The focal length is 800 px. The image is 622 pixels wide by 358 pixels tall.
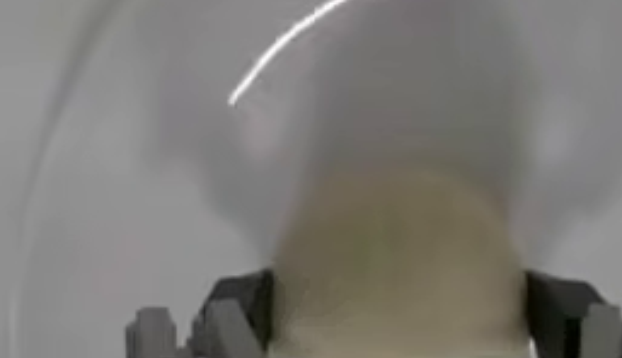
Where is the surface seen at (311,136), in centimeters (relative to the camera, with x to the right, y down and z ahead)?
(0.0, -1.4, 25.7)

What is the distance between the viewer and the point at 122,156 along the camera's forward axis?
24.9cm

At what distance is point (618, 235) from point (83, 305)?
16.9cm

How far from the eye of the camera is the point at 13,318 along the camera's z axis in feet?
0.811

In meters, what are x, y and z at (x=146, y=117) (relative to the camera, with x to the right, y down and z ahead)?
(-0.050, -0.019, 0.248)

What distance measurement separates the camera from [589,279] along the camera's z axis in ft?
0.839

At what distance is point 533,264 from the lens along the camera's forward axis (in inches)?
10.11

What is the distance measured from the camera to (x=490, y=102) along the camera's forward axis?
0.254m

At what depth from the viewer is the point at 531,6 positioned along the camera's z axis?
0.819 feet

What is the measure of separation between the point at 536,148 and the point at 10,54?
0.174m

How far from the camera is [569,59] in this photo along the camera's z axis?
0.824 feet

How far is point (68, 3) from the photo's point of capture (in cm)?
26.6

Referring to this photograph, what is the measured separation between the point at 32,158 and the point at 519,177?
158 mm

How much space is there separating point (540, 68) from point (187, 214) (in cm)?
12.2

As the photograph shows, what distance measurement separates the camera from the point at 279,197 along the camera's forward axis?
0.849 feet

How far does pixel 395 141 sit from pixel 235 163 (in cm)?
5.1

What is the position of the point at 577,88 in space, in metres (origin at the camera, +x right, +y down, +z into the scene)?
(0.086, -0.029, 0.252)
